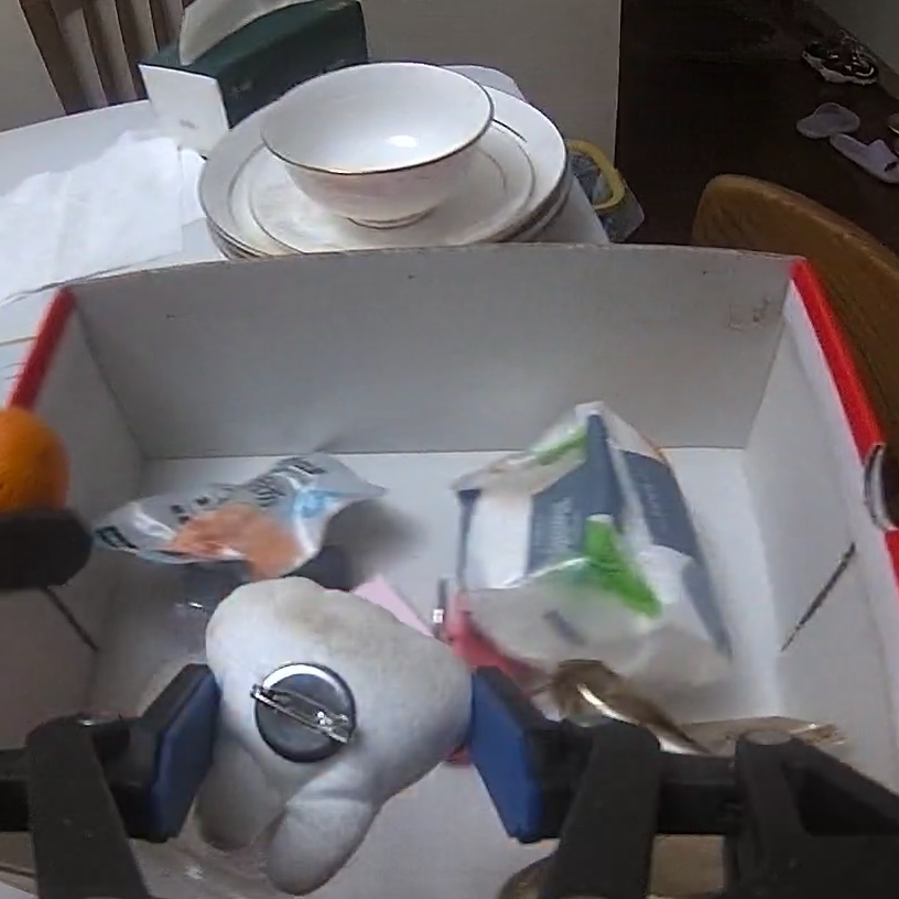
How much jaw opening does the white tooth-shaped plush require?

1.5 inches

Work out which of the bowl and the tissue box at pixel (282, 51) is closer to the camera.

the bowl

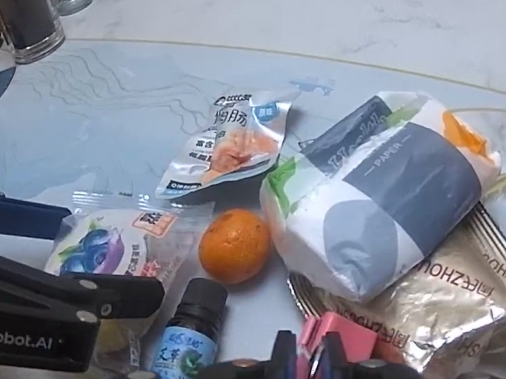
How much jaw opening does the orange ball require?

1.4 inches

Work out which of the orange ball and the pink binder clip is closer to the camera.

the pink binder clip

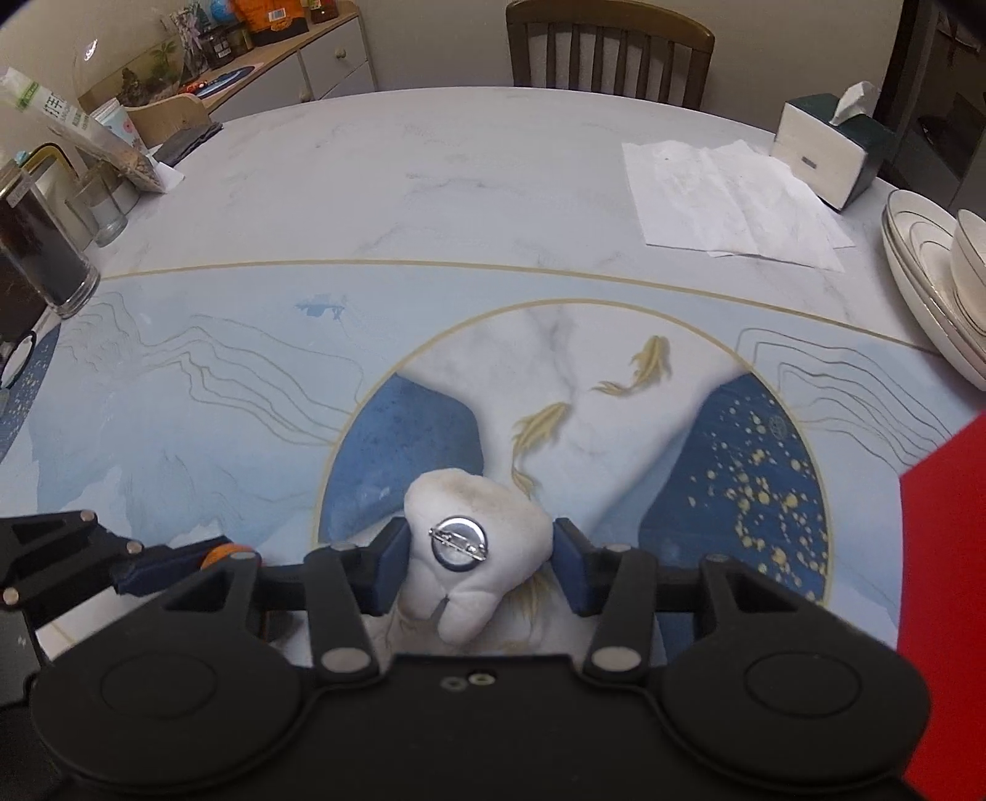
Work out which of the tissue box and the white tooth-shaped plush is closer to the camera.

the white tooth-shaped plush

